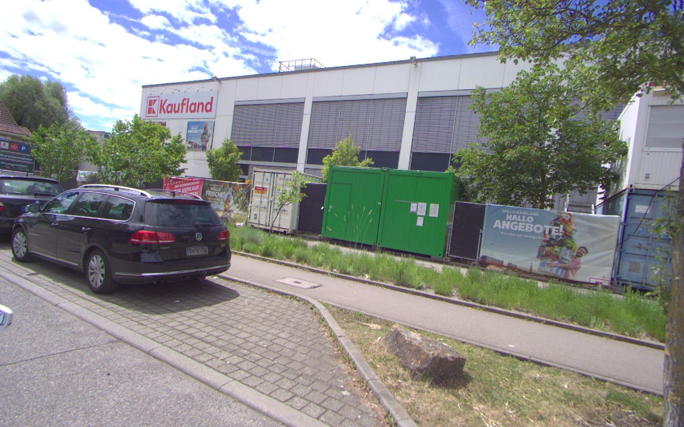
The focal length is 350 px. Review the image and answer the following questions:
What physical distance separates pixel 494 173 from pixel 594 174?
121 inches

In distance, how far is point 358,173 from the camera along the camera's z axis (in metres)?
13.5

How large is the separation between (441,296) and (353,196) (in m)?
7.67

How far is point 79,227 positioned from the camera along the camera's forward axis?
17.2ft

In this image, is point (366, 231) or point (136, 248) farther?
point (366, 231)

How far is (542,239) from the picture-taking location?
34.5 feet

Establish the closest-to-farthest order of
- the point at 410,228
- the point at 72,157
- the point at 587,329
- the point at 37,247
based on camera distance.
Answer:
the point at 587,329, the point at 37,247, the point at 410,228, the point at 72,157

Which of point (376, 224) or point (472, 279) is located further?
point (376, 224)

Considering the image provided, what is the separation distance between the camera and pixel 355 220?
13516mm

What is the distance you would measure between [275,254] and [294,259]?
1.77ft

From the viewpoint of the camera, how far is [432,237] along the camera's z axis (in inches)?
476

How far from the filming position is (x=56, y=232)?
5.49 meters

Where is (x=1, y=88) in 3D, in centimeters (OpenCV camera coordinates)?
(-5358, -2024, 5499)

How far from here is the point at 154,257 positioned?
15.2 ft

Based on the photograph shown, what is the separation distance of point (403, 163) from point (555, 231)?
1278 centimetres

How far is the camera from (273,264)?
26.7 ft

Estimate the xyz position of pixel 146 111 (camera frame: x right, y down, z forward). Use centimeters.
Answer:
(-1995, -1091, 3564)

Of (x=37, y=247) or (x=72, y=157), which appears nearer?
(x=37, y=247)

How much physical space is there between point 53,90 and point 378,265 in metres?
78.1

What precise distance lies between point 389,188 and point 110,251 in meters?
9.63

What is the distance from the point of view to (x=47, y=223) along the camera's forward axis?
5755 mm

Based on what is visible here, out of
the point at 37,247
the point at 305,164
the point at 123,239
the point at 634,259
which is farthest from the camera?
the point at 305,164

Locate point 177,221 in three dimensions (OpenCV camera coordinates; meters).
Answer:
(-2.30, -0.02, 4.88)
